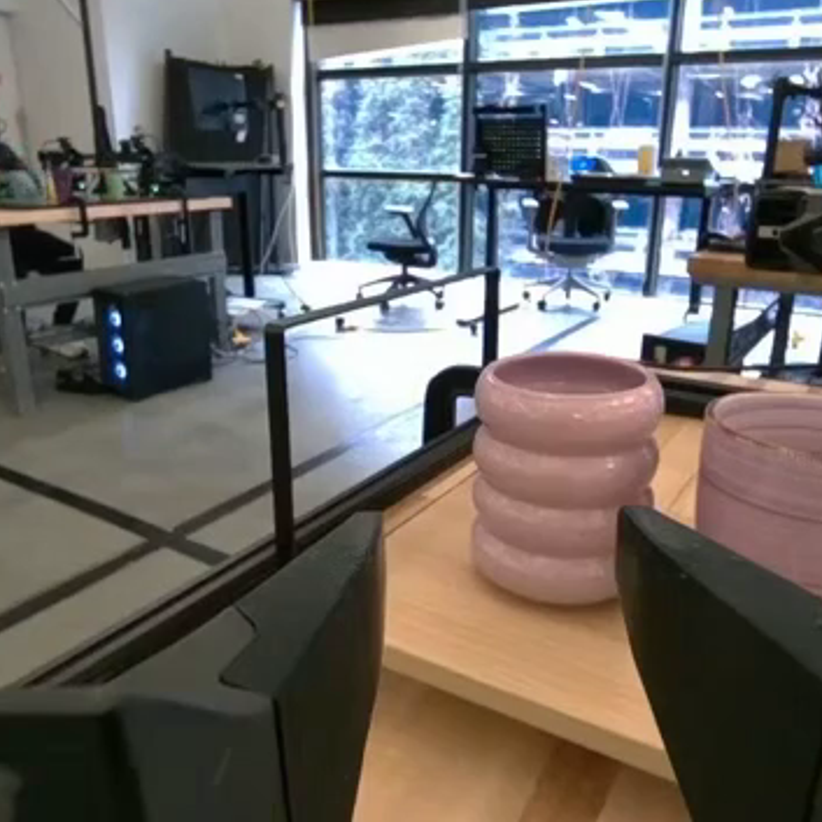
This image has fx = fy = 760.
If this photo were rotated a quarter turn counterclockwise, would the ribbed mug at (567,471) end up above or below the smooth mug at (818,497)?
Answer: below
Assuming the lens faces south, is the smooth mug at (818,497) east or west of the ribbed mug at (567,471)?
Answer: west
